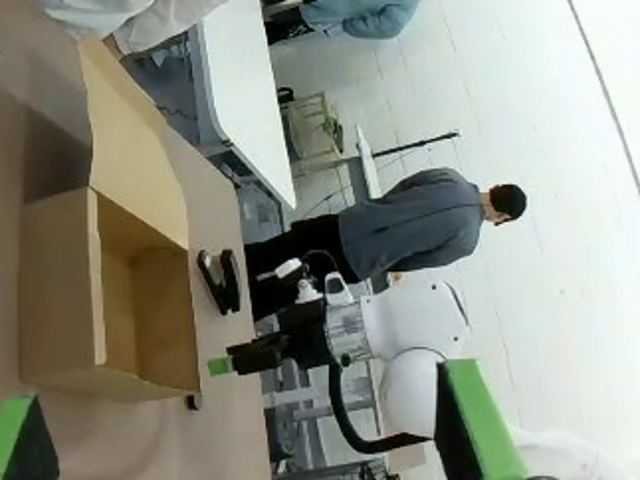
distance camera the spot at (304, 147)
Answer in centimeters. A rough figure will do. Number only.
433
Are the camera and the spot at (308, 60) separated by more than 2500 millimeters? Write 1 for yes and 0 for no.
1
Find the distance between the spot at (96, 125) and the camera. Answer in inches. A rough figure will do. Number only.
28
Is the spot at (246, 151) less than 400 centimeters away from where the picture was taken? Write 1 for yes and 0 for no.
1
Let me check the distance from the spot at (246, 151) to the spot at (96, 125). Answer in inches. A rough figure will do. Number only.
34
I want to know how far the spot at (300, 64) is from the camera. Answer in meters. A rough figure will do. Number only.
5.15
